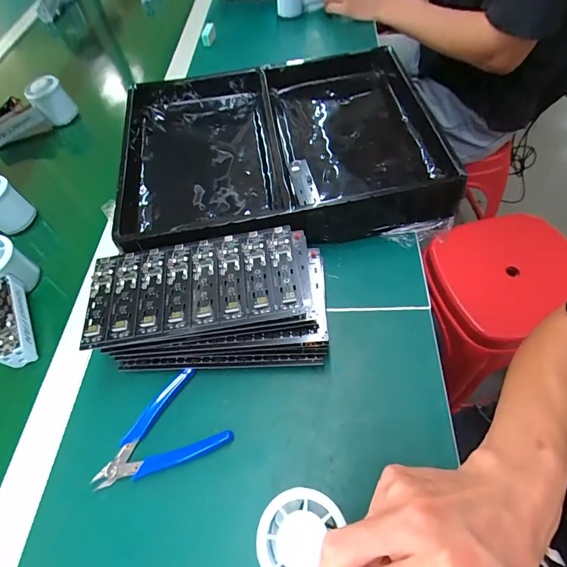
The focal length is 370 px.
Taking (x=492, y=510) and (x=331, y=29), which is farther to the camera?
(x=331, y=29)

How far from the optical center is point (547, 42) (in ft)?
1.923

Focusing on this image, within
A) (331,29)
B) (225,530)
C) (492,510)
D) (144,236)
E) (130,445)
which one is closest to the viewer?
(492,510)

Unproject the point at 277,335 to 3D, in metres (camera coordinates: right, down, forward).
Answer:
(-0.005, 0.046, 0.333)

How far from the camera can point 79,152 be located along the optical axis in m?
0.681

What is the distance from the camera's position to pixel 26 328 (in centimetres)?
39.9

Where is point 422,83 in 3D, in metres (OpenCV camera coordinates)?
(0.290, -0.417, 0.778)

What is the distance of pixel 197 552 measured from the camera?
0.935 ft

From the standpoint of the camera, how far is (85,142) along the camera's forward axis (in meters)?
0.683

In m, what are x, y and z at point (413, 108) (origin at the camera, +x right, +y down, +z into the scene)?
(0.159, -0.214, 0.456)

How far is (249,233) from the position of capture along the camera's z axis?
0.370 metres

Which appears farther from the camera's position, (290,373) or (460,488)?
(290,373)

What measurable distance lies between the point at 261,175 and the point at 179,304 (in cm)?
20.4

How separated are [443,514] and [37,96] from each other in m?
0.781

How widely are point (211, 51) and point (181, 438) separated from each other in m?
0.791

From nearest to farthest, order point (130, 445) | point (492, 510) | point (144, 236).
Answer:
1. point (492, 510)
2. point (130, 445)
3. point (144, 236)

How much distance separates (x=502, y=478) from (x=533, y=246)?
0.616m

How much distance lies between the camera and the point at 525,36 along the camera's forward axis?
0.543 meters

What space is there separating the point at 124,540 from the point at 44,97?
0.665 m

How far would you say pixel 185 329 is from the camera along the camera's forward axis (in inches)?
12.74

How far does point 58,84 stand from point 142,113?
21.2cm

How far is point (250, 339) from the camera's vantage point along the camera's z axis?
33.3 cm

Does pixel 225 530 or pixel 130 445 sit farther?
pixel 130 445
